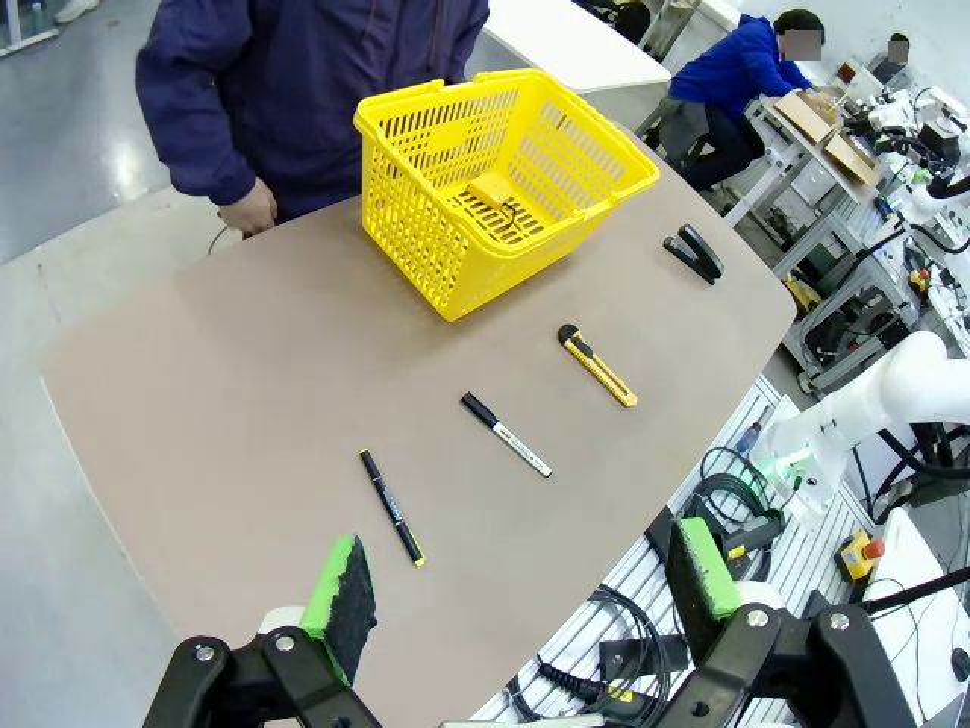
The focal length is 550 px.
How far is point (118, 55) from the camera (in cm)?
183.3
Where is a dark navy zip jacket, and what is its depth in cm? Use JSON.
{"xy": [303, 76], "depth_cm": 61.5}
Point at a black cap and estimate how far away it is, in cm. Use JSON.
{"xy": [479, 408], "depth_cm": 63.8}
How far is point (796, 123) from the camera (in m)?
1.808
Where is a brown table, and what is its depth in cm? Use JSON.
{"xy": [228, 410], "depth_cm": 53.1}
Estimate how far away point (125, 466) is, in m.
0.461
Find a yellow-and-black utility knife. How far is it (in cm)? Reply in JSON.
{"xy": [596, 364], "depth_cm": 73.4}
